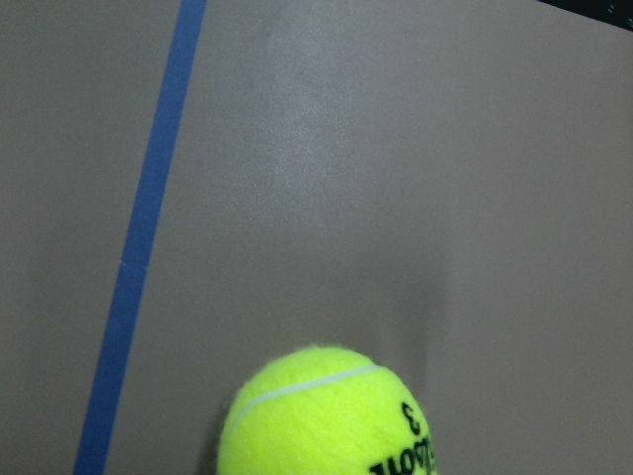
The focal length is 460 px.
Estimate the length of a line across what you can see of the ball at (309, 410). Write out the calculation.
True span ≈ 6.1 cm
Opposite edges: (228, 410), (420, 410)
Span in pixels = 420 − 228 = 192 px
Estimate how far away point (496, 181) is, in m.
0.224
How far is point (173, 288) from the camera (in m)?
0.182
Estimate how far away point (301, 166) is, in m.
0.202
